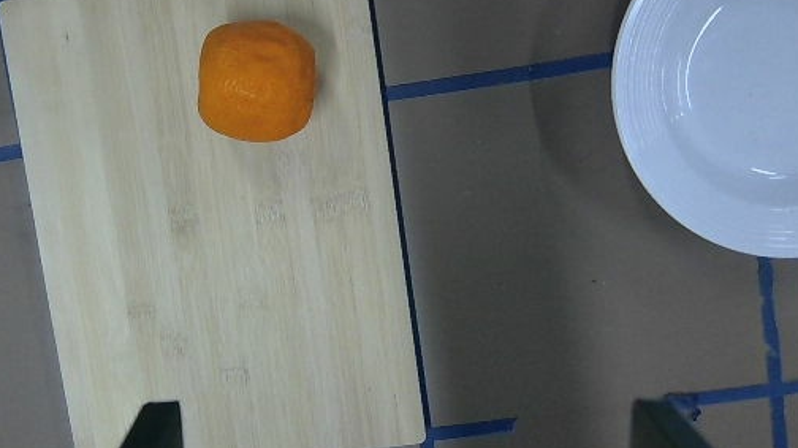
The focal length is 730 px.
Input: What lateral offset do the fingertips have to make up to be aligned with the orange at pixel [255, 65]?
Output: Maybe 6.3 centimeters left.
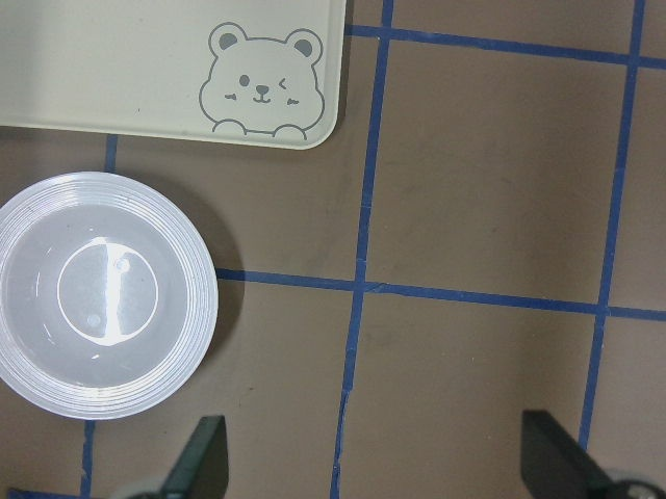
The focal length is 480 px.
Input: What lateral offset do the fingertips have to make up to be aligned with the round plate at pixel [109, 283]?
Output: Maybe 22.5 centimeters left.
